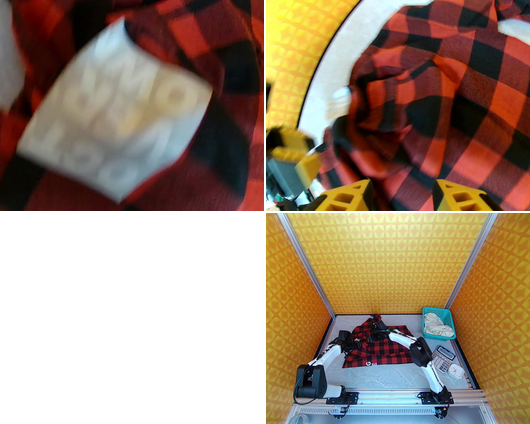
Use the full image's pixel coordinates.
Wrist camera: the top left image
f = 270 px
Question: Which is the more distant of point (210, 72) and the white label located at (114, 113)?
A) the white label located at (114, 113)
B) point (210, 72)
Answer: B

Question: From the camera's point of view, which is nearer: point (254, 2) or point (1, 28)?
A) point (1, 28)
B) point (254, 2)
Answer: A

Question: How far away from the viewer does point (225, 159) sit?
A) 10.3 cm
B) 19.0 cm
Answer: A

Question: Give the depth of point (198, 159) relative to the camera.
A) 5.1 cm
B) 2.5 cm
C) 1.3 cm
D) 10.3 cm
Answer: D

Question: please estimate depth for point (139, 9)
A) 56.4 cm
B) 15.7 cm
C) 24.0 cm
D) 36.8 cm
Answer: B

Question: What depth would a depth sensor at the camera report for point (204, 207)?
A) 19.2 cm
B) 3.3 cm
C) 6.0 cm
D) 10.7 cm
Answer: D

